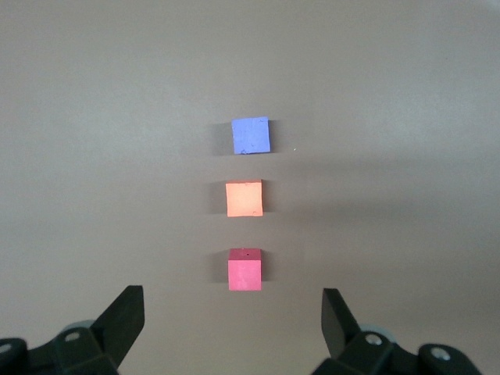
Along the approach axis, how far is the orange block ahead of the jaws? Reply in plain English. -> It's 370 millimeters.
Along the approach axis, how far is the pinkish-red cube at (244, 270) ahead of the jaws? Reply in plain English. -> It's 382 millimeters.
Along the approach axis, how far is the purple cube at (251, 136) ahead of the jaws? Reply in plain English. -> It's 366 millimeters.
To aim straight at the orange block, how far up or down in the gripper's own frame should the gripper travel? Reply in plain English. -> Estimate: 16 millimeters up.
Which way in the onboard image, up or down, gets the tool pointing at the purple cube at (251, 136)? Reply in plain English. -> Up, in its own frame.
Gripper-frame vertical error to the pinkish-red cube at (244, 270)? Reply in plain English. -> Move 118 millimeters down.
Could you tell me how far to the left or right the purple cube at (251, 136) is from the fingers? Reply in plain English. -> My estimate is 7 millimeters right.
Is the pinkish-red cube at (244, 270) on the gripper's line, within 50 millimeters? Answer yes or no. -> No.
